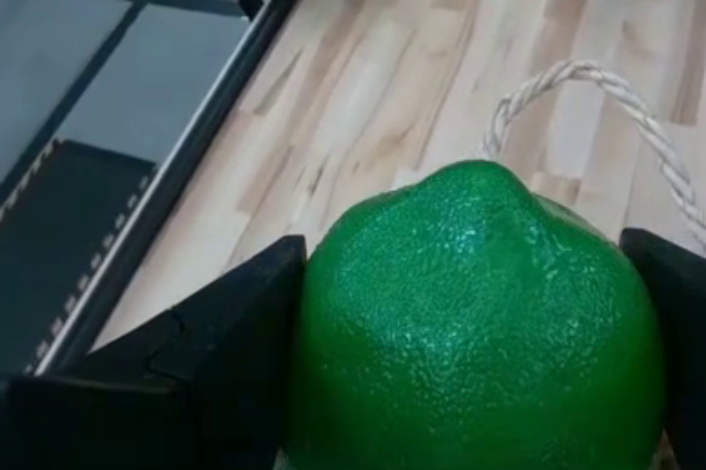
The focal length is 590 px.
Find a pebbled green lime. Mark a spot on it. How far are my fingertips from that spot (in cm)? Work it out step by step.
Where the fingertips would meet: at (457, 263), depth ≈ 11.0 cm
Pebbled green lime: at (474, 318), depth ≈ 7.7 cm
Ahead = object depth - fingertip depth = 7.7 - 11.0 = -3.3 cm
Right of the fingertips ≈ -0.1 cm
Down from the fingertips ≈ 0.2 cm
Straight-line distance = sqrt(ahead^2 + right^2 + down^2) = sqrt((-3.3)^2 + (-0.1)^2 + 0.2^2) = 3.3 cm
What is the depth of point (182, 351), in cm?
6.5
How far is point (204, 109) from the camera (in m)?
0.686
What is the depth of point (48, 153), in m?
1.963
